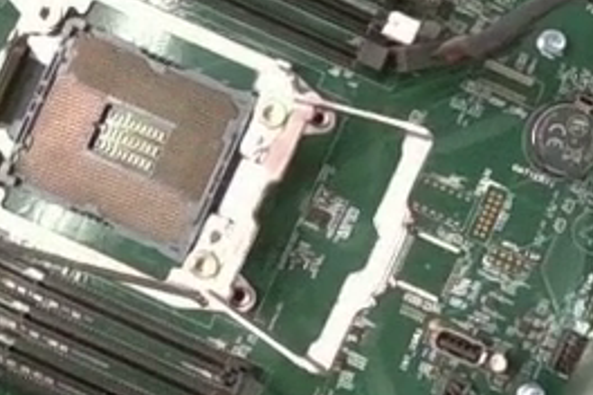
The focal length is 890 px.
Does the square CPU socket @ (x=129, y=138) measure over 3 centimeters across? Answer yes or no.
Yes.

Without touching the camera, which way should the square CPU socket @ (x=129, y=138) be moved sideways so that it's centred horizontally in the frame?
right

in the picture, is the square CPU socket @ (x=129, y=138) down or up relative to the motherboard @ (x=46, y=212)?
up

